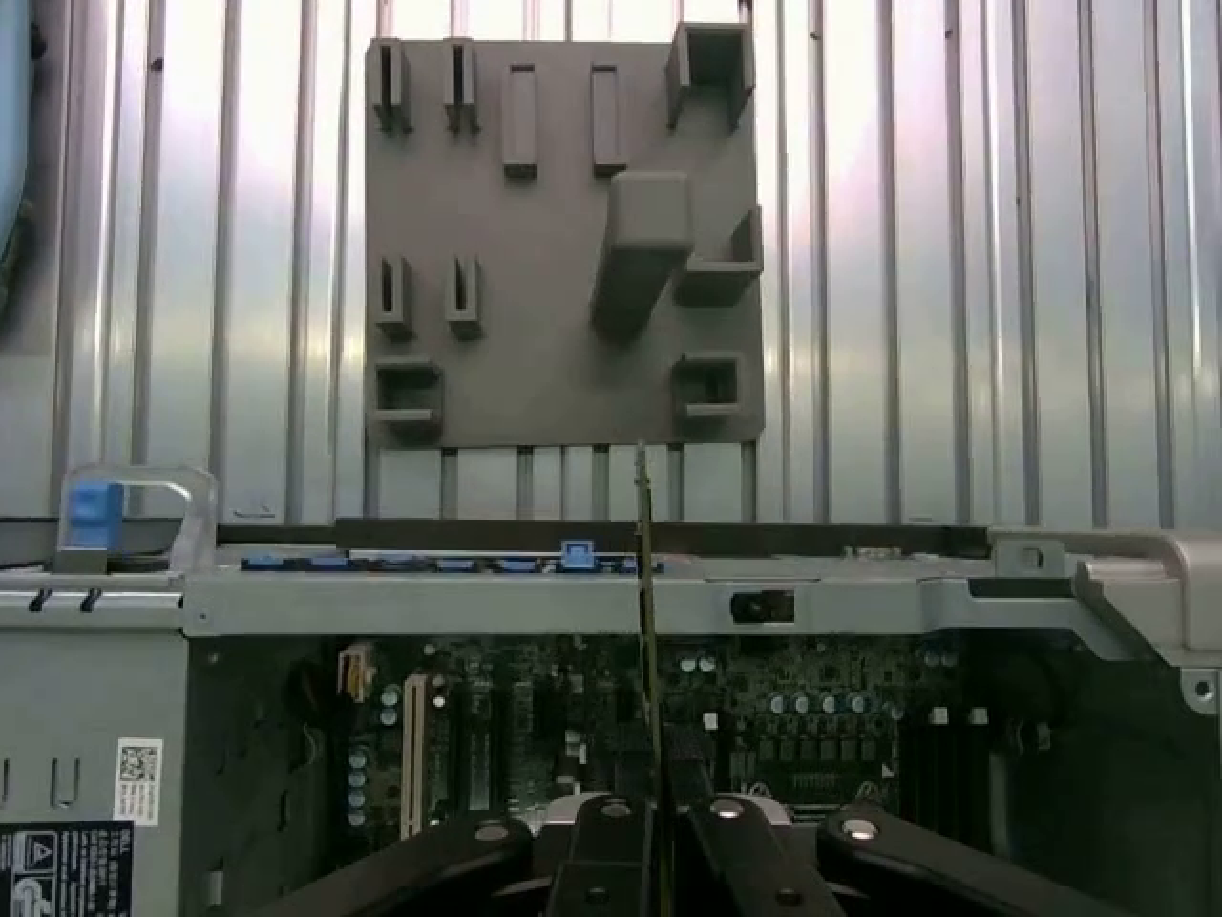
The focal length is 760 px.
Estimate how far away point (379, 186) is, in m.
0.395
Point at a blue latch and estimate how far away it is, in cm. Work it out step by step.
Position in the image: (96, 505)
Edges: (93, 549), (97, 482)
Apparent span = √((97 − 93)² + (549 − 482)²) = 67 px
Actual span ≈ 2.0 cm
Depth = focal length × actual span / apparent span = 760 × 2.0 / 67 = 22.7 cm
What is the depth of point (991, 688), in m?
0.383
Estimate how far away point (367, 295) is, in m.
0.392
